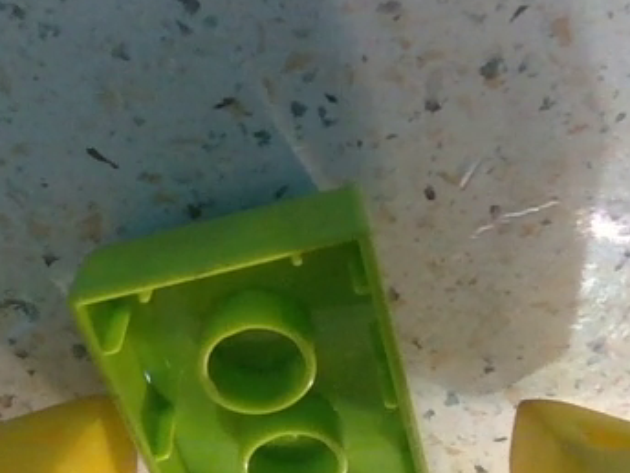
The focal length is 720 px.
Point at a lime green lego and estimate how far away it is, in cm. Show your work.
Position in the image: (240, 330)
Opposite edges: (146, 462), (408, 397)
Span in pixels = √((408 − 146)² + (462 − 397)²) = 270 px
Actual span ≈ 3.1 cm
Distance = focal length × actual span ÷ span in pixels = 720 × 3.1 ÷ 270 = 8.3 cm
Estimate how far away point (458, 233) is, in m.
0.087
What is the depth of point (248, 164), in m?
0.082
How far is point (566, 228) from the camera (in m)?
0.088
